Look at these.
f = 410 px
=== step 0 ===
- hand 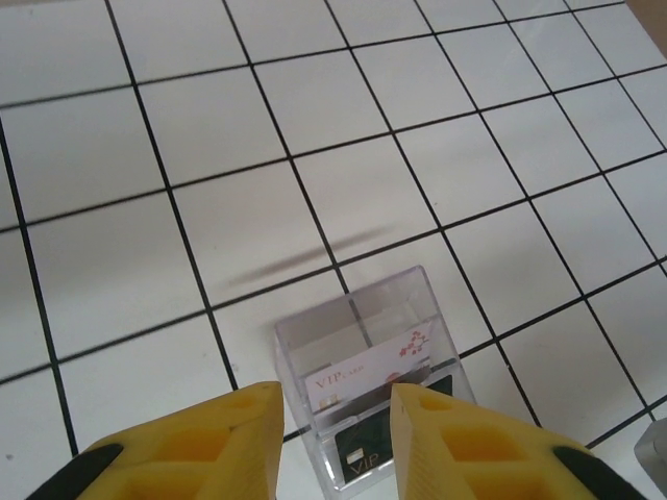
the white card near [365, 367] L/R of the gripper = Right
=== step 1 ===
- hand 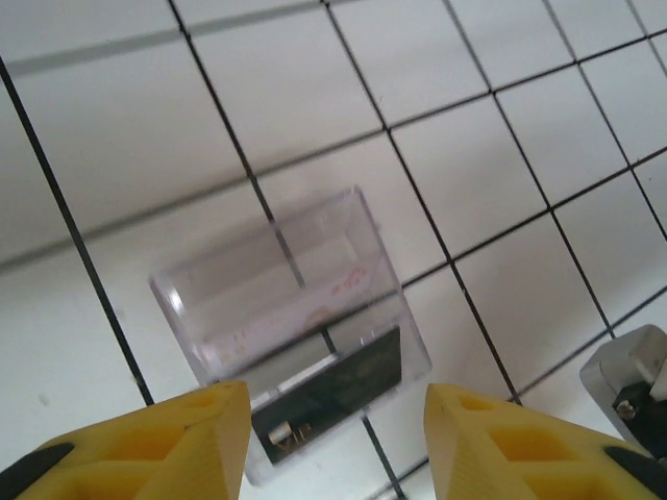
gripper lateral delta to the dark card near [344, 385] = 0.5 cm right
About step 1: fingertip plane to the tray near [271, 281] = 13.9 cm
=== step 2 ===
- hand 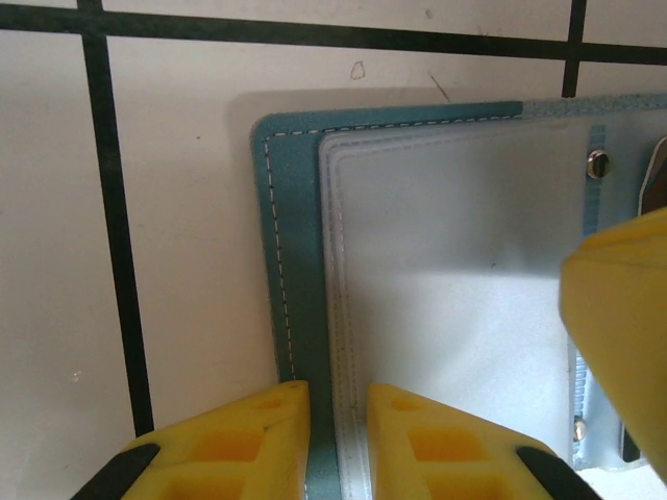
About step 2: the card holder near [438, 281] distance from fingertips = 3.6 cm
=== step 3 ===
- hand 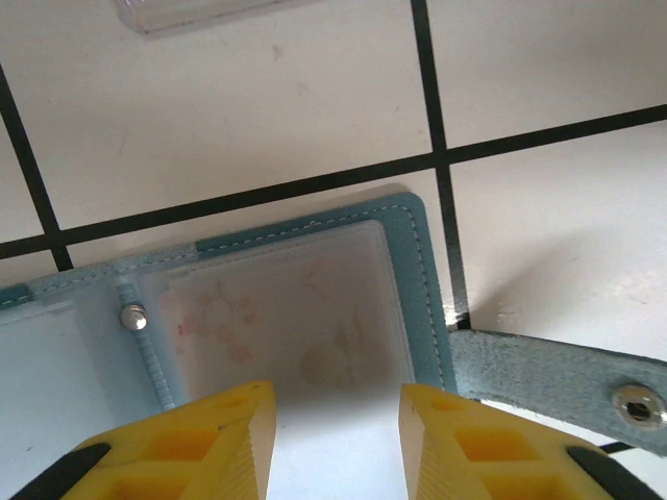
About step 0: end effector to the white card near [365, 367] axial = 12.4 cm
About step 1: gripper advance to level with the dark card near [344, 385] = 9.0 cm
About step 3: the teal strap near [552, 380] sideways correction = 5.3 cm right
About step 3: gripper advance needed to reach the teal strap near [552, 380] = 0.8 cm
